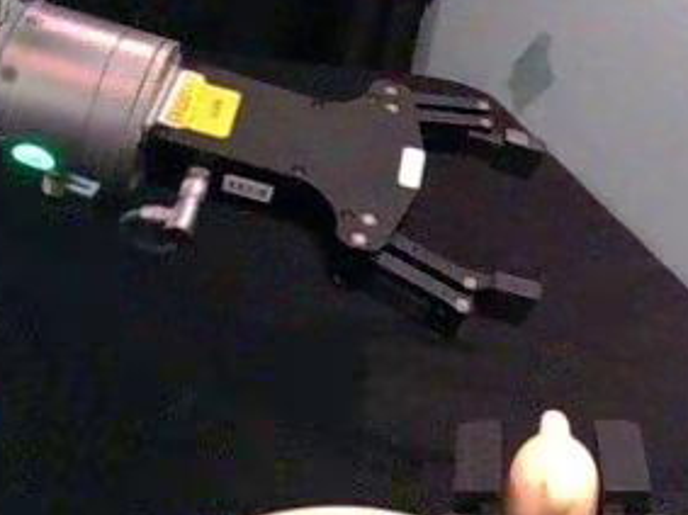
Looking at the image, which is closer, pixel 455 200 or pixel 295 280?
pixel 295 280

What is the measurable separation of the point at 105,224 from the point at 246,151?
0.220 m

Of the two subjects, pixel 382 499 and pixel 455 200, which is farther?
pixel 455 200

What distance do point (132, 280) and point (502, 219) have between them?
0.255 meters

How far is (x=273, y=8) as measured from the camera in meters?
0.977

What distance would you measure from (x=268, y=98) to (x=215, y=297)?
16.9 centimetres

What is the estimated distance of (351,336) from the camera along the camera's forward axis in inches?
19.67

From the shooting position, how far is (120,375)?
44.0cm

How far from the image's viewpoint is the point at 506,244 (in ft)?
2.028

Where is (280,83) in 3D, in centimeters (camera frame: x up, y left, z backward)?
(14.1, 5.0, -77.9)

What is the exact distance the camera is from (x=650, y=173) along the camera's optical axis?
0.655 m

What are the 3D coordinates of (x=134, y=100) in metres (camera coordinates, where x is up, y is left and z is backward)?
(0.054, 0.070, -0.338)

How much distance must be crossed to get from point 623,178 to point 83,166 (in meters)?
0.447

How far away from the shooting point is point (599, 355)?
52.1 cm

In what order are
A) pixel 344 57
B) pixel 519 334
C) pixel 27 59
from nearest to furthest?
pixel 27 59, pixel 519 334, pixel 344 57

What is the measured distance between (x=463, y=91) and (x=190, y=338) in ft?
1.554

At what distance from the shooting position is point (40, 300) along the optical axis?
47.2cm

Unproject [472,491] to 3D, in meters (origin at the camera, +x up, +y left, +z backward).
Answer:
(-0.035, -0.020, -0.147)

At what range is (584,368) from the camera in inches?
20.06

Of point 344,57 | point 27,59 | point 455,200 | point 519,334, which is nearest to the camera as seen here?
point 27,59

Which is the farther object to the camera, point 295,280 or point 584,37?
point 584,37

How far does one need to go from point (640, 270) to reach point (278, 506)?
0.324m

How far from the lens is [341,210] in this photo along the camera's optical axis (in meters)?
0.338
